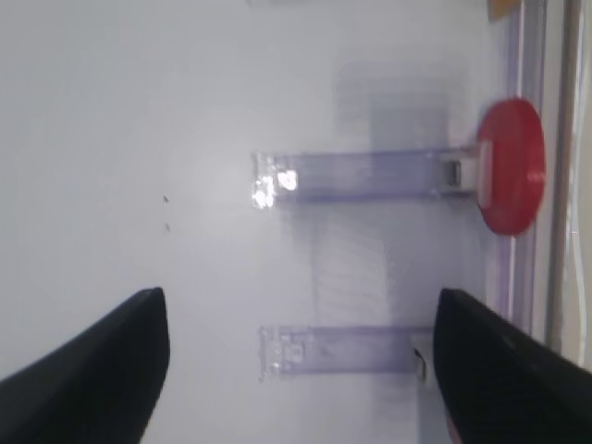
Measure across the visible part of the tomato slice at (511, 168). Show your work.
Physical size ≈ 7.7 cm
Edges: (511, 97), (511, 235)
Size in pixels = 235 - 97 = 138 px
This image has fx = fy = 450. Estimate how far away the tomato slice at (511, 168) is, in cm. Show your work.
Depth = focal length × physical size / size in pixels = 450 × 7.7 / 138 = 25.1 cm
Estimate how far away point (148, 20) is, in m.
0.307
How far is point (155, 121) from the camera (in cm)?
31.5
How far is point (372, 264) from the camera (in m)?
0.321
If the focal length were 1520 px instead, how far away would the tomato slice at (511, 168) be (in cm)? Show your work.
Depth = focal length × physical size / size in pixels = 1520 × 7.7 / 138 = 84.8 cm
